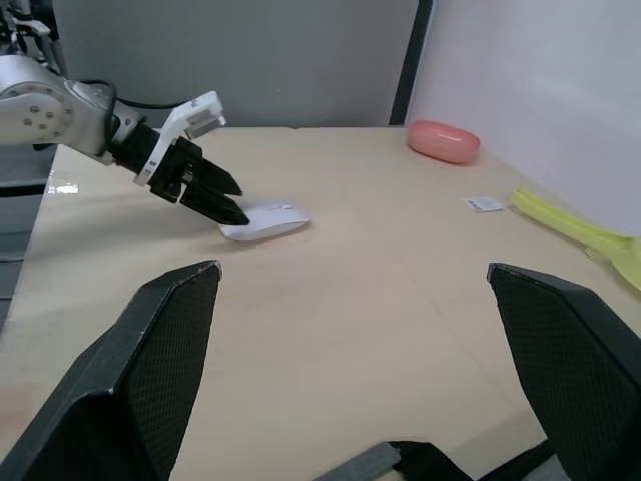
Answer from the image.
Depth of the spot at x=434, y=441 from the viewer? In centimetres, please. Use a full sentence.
The depth of the spot at x=434, y=441 is 28.2 centimetres.
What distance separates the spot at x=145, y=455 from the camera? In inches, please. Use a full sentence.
The camera is separated from the spot at x=145, y=455 by 2.5 inches.
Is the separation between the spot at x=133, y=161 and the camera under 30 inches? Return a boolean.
True
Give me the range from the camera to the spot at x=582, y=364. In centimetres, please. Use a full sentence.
The spot at x=582, y=364 lies at roughly 6.7 centimetres from the camera.
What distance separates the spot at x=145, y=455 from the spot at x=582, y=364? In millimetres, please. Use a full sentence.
distance from the spot at x=145, y=455 to the spot at x=582, y=364 is roughly 75 millimetres
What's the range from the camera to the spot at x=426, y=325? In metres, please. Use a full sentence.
In camera coordinates, the spot at x=426, y=325 has a depth of 0.377 metres.
